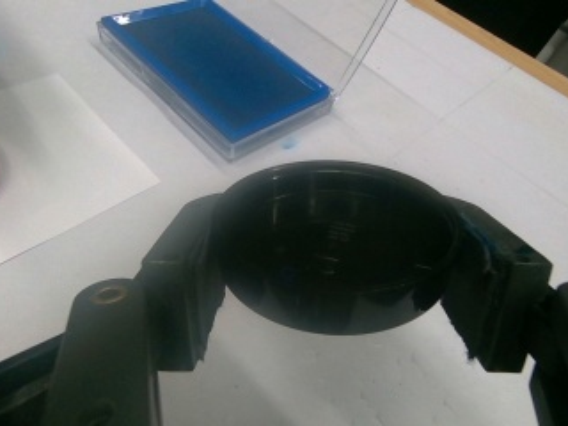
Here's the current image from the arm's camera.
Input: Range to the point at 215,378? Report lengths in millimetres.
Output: approximately 146 millimetres
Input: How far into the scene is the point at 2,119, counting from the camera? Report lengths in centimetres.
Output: approximately 20.3 centimetres
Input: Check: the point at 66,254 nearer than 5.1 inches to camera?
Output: no
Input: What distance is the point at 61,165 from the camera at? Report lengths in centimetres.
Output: approximately 19.2 centimetres
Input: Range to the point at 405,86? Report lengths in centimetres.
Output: approximately 29.9 centimetres
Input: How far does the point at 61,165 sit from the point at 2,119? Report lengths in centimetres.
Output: approximately 4.6 centimetres
